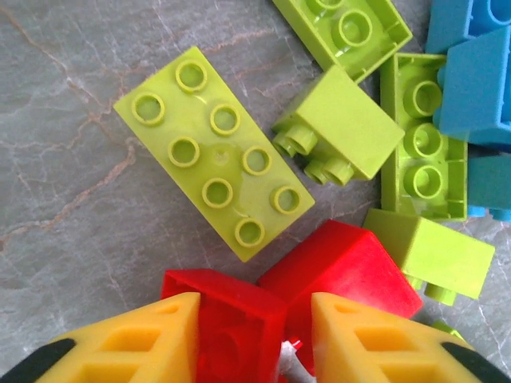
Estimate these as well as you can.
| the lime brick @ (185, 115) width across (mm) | 31 |
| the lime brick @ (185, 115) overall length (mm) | 62 |
